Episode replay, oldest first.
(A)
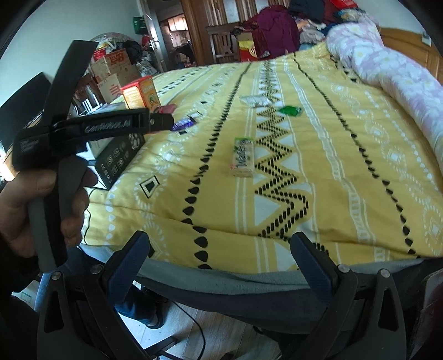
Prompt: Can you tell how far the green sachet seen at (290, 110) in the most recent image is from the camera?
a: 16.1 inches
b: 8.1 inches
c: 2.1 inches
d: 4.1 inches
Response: a: 16.1 inches

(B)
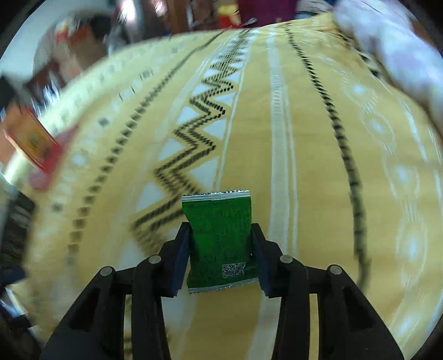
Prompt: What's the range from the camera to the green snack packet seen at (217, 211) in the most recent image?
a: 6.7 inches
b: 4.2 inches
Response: b: 4.2 inches

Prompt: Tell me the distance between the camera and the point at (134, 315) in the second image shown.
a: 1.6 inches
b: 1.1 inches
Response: a: 1.6 inches

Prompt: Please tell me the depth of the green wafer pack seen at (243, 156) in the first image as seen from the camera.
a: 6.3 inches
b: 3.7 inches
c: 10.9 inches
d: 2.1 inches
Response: c: 10.9 inches

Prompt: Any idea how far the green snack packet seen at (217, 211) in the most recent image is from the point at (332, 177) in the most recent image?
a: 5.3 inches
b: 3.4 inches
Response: a: 5.3 inches

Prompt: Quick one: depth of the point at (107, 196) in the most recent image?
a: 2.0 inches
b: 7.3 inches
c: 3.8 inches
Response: b: 7.3 inches

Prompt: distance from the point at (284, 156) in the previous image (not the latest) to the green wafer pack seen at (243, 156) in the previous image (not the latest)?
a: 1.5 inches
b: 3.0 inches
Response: b: 3.0 inches

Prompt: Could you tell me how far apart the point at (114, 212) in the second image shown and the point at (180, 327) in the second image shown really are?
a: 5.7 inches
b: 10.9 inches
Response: a: 5.7 inches

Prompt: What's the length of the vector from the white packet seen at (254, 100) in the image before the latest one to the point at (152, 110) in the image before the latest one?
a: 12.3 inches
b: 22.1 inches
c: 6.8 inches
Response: a: 12.3 inches

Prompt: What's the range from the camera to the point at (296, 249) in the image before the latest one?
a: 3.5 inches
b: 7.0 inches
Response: a: 3.5 inches

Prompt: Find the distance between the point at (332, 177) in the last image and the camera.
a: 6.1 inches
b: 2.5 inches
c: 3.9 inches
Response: a: 6.1 inches

